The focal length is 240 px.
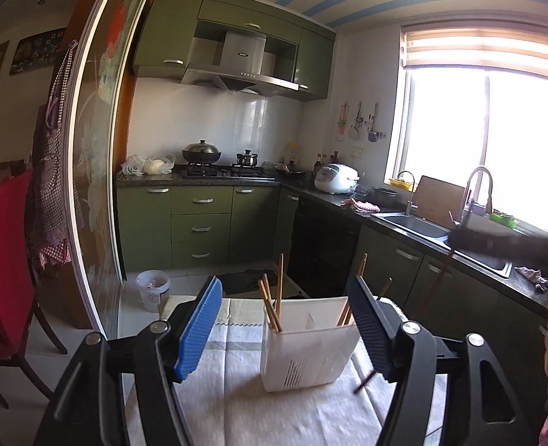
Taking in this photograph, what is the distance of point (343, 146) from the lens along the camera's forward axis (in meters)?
2.00

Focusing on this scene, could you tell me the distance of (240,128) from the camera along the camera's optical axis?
7.044 feet

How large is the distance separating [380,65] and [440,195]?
3.928 feet

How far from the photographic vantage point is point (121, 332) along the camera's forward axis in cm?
110.6

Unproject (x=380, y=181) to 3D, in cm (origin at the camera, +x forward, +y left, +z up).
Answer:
(170.4, -82.3, 32.1)

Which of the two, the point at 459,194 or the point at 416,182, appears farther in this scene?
the point at 416,182

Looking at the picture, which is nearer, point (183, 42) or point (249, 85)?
point (183, 42)

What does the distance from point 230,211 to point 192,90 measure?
3.840 feet

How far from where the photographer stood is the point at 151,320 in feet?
4.22

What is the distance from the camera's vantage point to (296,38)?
1668 mm

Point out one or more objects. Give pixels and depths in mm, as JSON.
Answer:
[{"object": "white slotted utensil holder", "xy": [305, 353], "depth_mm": 288}, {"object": "sink counter", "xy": [421, 223], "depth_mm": 1261}]

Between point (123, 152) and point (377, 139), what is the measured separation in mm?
2088

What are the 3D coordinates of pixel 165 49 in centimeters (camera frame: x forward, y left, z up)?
(127.5, 81.5, 126.6)

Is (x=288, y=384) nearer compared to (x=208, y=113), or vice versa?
(x=288, y=384)

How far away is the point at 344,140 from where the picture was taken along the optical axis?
78.39 inches

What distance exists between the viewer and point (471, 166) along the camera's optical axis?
1.13 m

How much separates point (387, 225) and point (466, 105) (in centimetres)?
110.4

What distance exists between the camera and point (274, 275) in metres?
2.01
